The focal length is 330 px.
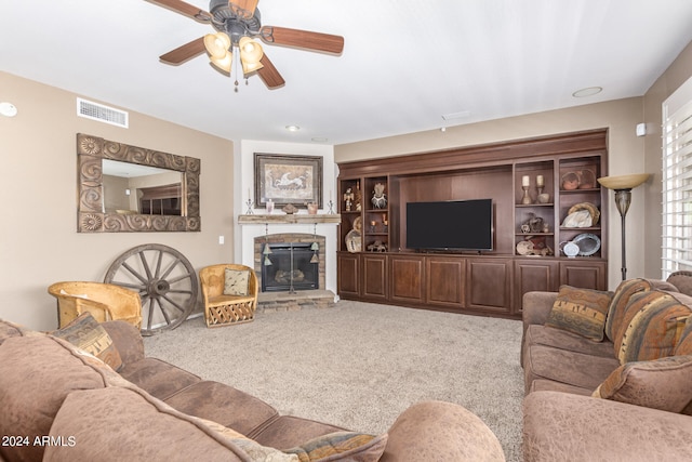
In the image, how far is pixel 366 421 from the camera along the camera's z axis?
2.01 metres

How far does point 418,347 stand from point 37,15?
13.1 feet

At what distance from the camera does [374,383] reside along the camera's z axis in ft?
8.21

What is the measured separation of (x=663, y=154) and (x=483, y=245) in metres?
2.10

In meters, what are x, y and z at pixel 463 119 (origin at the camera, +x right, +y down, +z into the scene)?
(1.54, -1.46, 4.31)

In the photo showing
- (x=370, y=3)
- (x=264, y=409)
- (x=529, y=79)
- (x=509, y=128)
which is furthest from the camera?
(x=509, y=128)

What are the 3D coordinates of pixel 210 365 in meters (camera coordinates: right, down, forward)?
(-1.20, 1.19, 2.90)

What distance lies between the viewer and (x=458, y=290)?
464 cm

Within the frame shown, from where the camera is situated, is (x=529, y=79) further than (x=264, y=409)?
Yes

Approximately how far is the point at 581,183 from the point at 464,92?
2148mm

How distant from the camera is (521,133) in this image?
165 inches

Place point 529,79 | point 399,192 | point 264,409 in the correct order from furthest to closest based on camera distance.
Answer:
point 399,192
point 529,79
point 264,409

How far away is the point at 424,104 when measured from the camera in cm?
380

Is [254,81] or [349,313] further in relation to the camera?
[349,313]

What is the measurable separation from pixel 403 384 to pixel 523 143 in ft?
11.5

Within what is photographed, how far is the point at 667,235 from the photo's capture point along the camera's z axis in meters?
2.88

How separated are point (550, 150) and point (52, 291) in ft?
18.3

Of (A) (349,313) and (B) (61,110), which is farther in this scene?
(A) (349,313)

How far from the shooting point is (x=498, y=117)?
4.26 m

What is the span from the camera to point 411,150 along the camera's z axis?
4.96 metres

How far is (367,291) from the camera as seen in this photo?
5363mm

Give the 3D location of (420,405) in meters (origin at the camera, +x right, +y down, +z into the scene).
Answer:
(0.20, 0.47, 0.88)

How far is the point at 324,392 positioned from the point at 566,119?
4.07 metres
